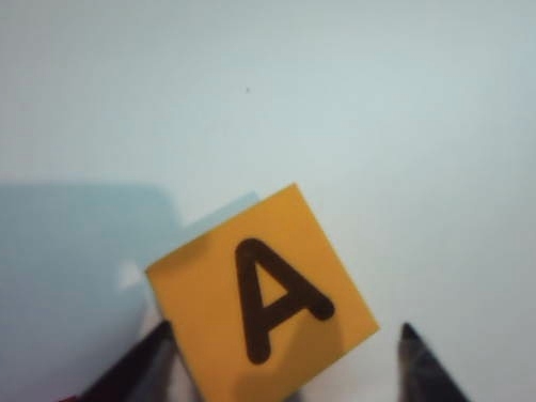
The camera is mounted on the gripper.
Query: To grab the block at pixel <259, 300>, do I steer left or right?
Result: Left
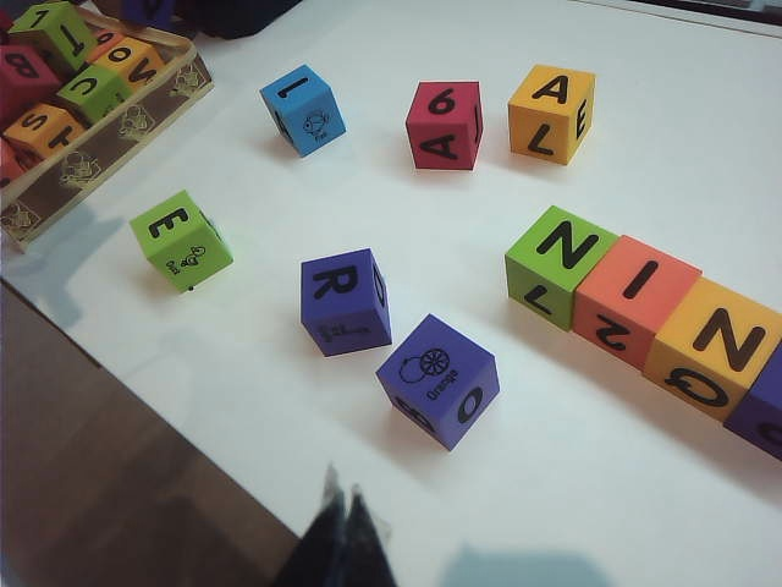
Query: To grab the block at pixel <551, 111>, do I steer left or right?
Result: Right
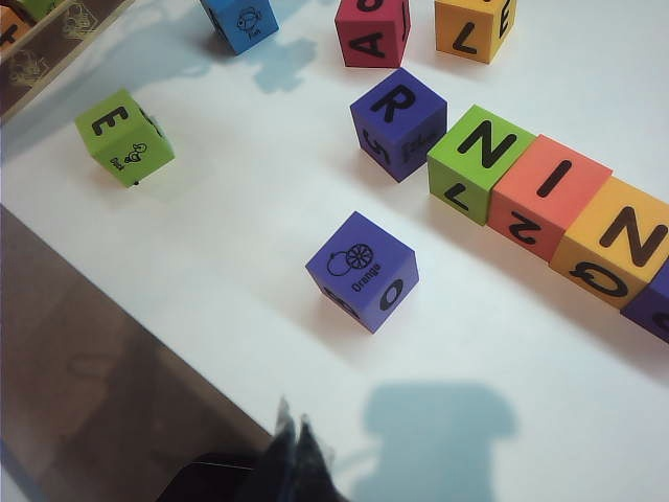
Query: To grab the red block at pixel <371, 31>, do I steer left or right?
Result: Right
